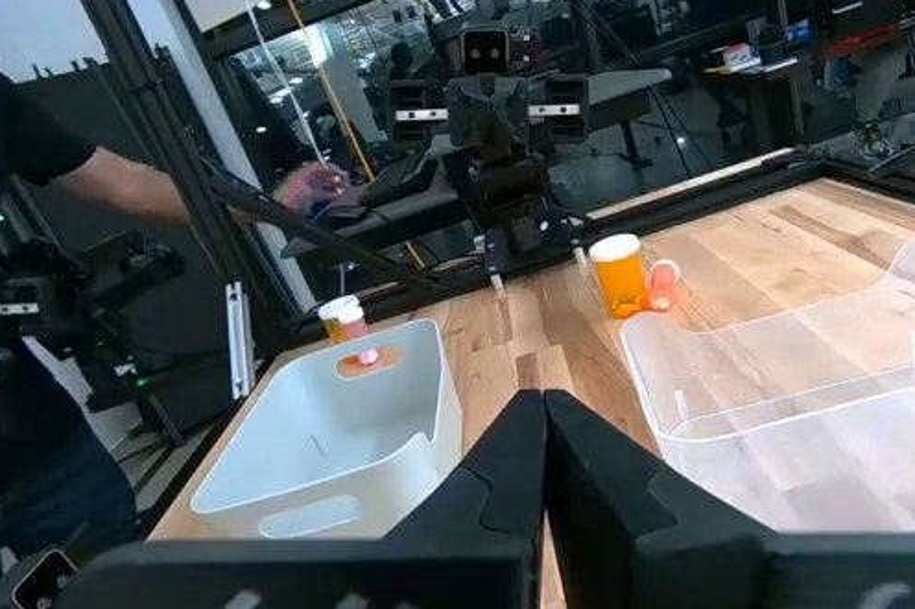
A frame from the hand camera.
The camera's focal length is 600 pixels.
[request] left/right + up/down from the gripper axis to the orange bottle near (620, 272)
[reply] Right by 10.2 centimetres; down by 10.4 centimetres.
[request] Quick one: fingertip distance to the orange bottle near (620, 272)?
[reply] 44.4 centimetres.
